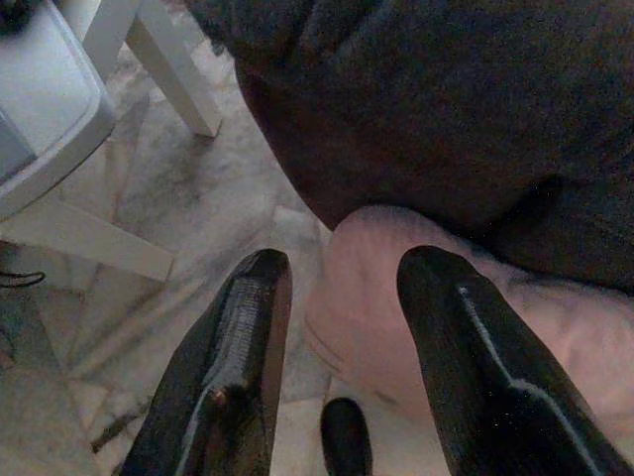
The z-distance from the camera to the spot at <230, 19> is 14.0 centimetres.
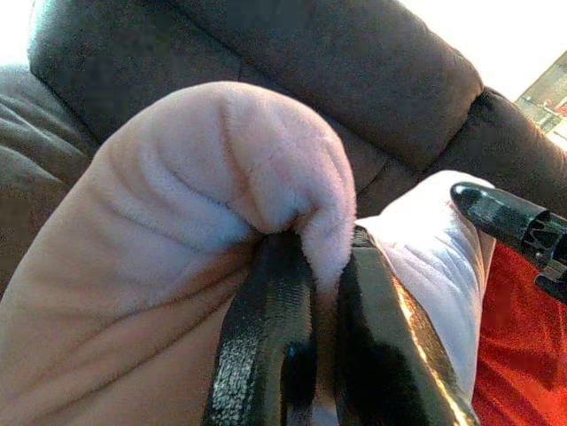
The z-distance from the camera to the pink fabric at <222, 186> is 7.9 centimetres.
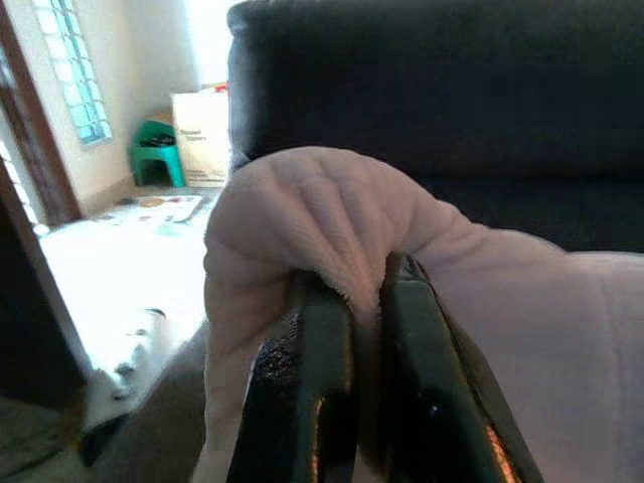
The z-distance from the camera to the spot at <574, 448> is 9.7 centimetres.
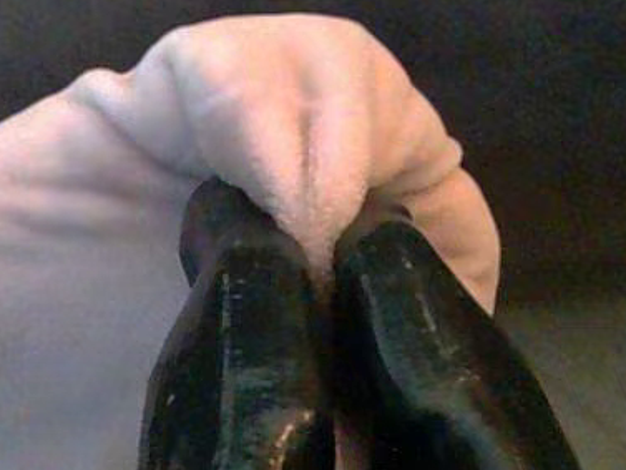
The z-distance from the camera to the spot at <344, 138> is 8.4 centimetres.
